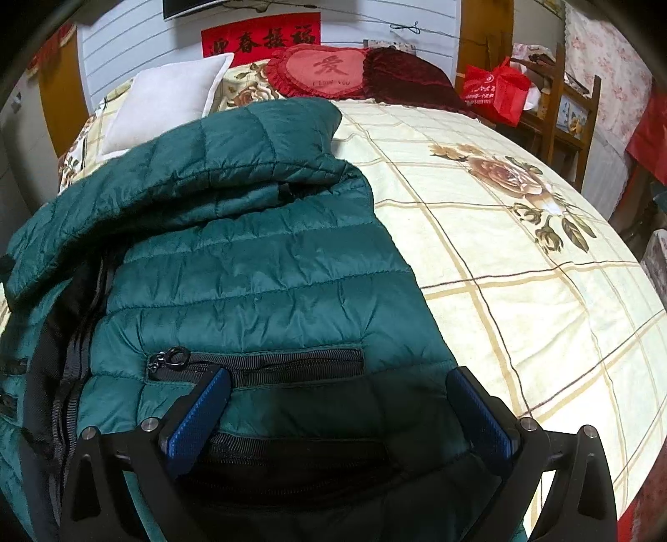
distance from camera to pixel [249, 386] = 9.5 cm
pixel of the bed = [521, 258]
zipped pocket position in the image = [258, 362]
